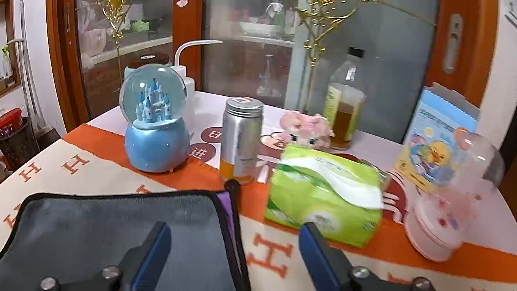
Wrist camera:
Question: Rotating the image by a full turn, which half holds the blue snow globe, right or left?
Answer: Left

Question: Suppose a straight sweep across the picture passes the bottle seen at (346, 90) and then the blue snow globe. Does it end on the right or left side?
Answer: Left

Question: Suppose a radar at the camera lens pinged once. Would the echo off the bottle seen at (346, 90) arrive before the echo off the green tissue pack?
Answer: No

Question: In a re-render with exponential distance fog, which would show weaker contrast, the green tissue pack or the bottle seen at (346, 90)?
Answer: The bottle

